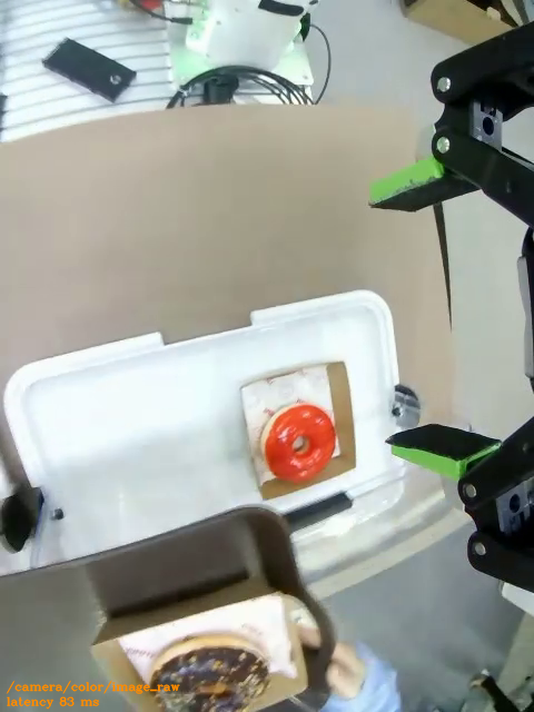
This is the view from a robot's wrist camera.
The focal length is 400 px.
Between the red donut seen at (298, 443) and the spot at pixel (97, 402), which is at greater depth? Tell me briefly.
I think the red donut seen at (298, 443).
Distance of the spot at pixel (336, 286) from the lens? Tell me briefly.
Looks like 48.6 cm.
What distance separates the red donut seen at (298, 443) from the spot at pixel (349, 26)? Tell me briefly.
Roughly 177.1 cm in a straight line.
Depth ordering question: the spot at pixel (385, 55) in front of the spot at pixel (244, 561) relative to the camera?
no
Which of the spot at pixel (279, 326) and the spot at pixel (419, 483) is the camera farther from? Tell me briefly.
My answer is the spot at pixel (419, 483).
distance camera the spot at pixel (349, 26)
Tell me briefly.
129.8 cm, roughly.
